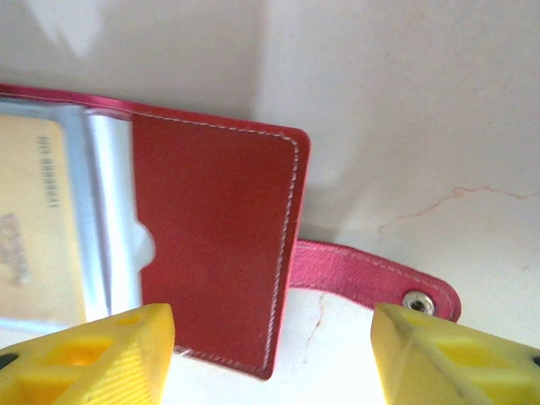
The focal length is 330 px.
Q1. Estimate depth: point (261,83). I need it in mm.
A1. Point (261,83) sits about 102 mm away.

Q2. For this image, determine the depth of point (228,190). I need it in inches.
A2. Depth: 4.3 in.

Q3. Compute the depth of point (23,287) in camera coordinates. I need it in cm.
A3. Somewhere near 12.9 cm.

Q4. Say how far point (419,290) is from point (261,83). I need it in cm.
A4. My estimate is 9.5 cm.

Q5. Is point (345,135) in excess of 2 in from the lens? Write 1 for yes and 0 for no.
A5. 1

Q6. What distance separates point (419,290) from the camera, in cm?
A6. I'd estimate 12.5 cm.

